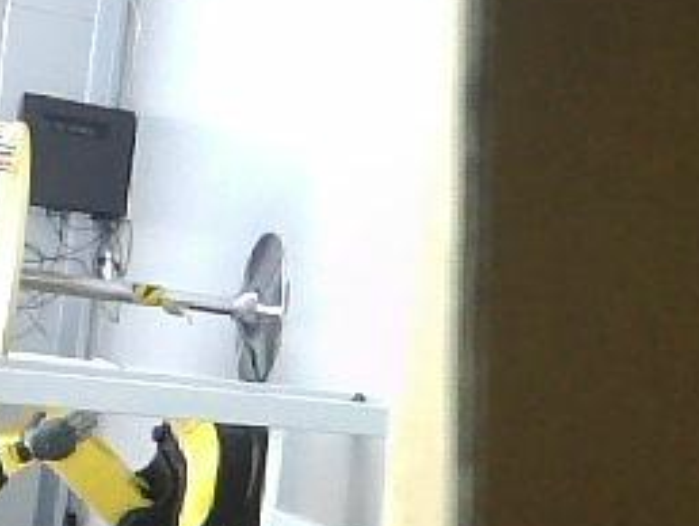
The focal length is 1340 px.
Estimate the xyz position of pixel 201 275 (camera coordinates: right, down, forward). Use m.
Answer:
(-0.490, 0.042, 4.474)

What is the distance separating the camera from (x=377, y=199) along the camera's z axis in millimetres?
3199

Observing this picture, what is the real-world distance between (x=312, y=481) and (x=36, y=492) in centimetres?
231.0

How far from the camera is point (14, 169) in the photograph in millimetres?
3757

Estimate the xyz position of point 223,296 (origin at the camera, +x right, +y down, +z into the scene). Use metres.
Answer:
(-0.380, 0.104, 4.059)

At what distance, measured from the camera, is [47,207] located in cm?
551.0

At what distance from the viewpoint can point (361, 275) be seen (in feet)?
10.562

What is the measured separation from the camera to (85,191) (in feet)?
18.281

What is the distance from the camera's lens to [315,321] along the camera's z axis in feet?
11.377

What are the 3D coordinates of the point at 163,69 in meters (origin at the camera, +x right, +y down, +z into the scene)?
(-0.711, -0.744, 5.236)

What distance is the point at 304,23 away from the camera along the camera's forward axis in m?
3.849

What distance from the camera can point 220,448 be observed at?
137.55 inches

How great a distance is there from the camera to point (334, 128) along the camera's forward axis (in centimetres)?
352.8
